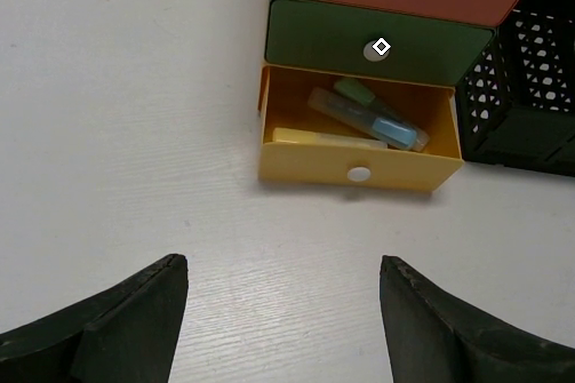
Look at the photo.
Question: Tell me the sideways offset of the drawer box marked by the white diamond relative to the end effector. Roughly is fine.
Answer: In the left-right direction, the drawer box marked by the white diamond is displaced from the claw by 7 cm right.

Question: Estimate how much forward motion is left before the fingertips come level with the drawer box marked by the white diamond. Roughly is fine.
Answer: Counting only the direction the gripper points, the drawer box marked by the white diamond is ahead of the jaw tips by 27 cm.

